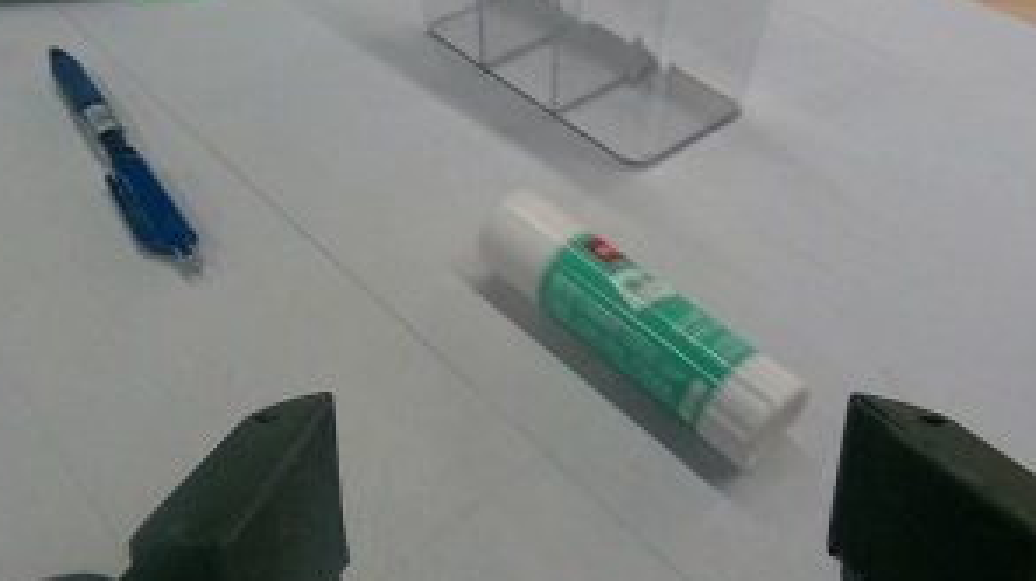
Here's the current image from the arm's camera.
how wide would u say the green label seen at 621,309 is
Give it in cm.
The green label seen at 621,309: about 2.3 cm.
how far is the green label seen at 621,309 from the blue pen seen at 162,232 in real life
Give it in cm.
The distance is about 14.3 cm.
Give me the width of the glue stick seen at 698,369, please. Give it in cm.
2.4 cm wide.
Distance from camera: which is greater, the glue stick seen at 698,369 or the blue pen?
The blue pen is further away.
